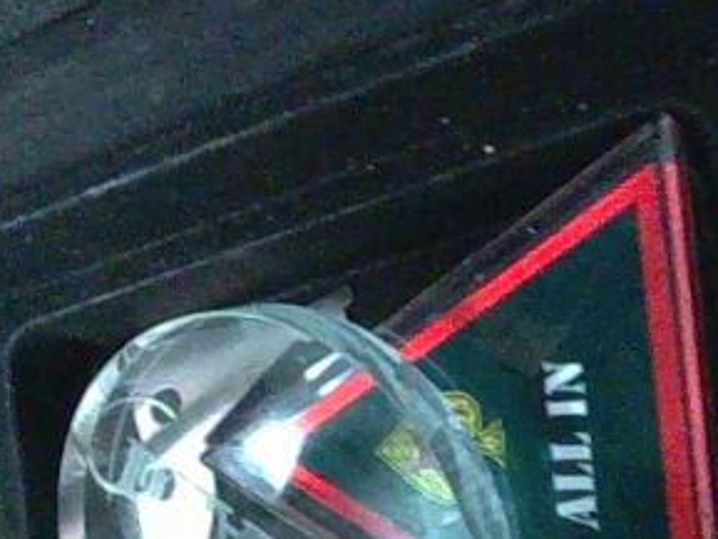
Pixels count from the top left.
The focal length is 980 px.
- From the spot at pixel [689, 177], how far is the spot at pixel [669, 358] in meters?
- 0.020 m
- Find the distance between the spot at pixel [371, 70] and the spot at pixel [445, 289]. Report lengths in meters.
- 0.030 m
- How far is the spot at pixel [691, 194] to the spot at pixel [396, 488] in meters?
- 0.047 m
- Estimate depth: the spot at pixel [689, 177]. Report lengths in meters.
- 0.107 m
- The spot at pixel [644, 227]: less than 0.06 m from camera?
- nope
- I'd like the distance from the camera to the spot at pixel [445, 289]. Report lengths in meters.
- 0.122 m
